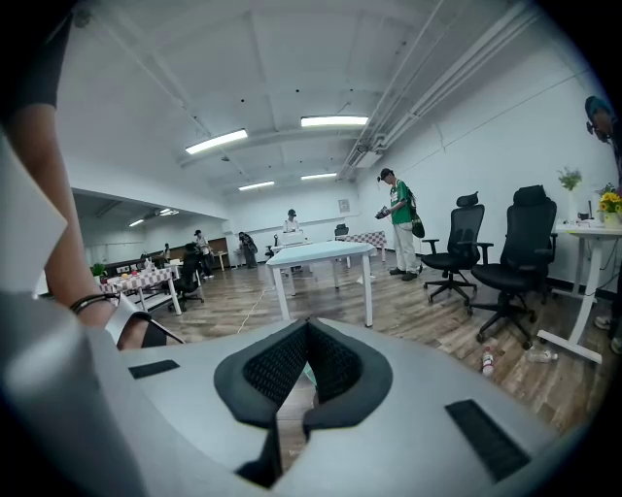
How much farther off is the point at 410,288 than the white table at pixel 321,253? (Unit: feet) Return JSON.
Answer: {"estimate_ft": 2.0}
Distance of the point at 350,205 from the lens? (Unit: feet) Return JSON.
Answer: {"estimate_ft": 19.8}
If you stretched a string from the point at 338,171 straight to the white table at pixel 321,253, how long would it be? (Unit: feet) Return JSON.
Answer: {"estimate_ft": 16.1}
The point at 350,205 and the point at 410,288: distance? (Unit: feet) Return JSON.
Answer: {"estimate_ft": 16.2}
Which is nearest the camera out of the point at 190,157 and the point at 398,224? Return JSON.
Answer: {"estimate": "point at 398,224"}
Is it the point at 269,119 or the point at 338,171 that's closer to the camera? Return JSON.
Answer: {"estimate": "point at 269,119"}
